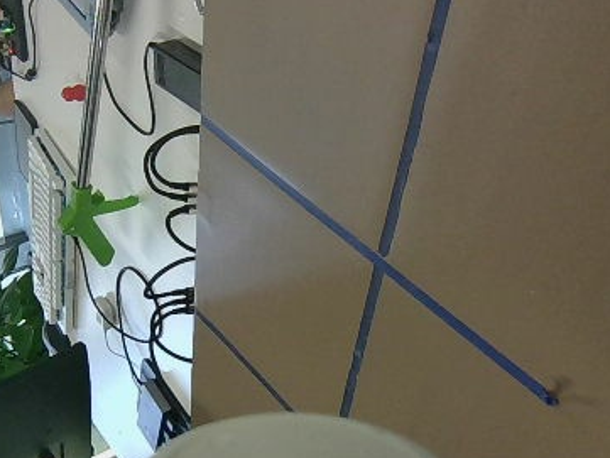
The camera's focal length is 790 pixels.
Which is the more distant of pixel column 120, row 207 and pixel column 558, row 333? pixel column 120, row 207
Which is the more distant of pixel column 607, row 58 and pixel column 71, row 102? pixel column 71, row 102
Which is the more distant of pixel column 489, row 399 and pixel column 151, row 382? pixel column 151, row 382
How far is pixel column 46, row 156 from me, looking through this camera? roughly 1236 mm
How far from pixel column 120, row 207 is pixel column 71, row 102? roughly 190 mm
